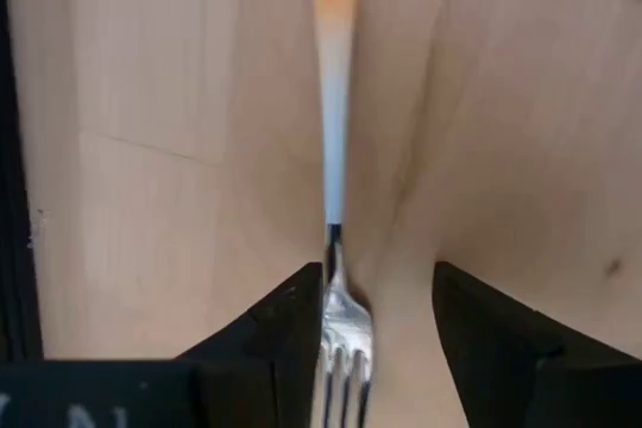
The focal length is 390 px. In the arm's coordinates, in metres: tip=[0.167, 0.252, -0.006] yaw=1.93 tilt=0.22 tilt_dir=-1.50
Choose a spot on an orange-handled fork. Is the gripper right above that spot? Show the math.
Orange-handled fork: at (341, 302)
Spot straight below the gripper: (382, 280)
Offset right in the picture: about -0.013 m
Offset up in the picture: about -0.008 m
Picture right, in the arm's axes = (cos(yaw), sin(yaw)) = (cos(1.93), sin(1.93)) = (-0.352, 0.936)
Picture up, in the arm's axes = (-sin(yaw), cos(yaw)) = (-0.936, -0.352)
Move = offset right * picture right + offset up * picture up = -0.013 * (-0.352, 0.936) + (-0.008) * (-0.936, -0.352) = (0.012, -0.009) m
Goal = tip + move = (0.167, 0.252) + (0.012, -0.009) = (0.179, 0.243) m
Length of the move = sqrt(0.012^2 + (-0.009)^2) = 0.015 m
Lined up (within 0.02 m)? 0.015 < 0.02, so yes
